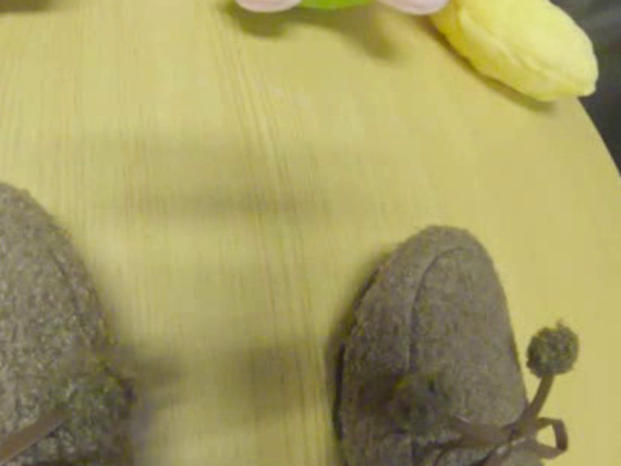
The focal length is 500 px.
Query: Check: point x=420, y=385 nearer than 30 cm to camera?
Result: Yes
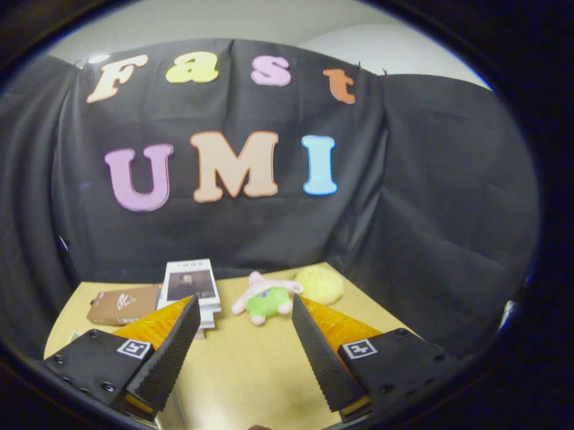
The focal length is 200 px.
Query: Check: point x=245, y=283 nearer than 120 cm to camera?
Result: Yes
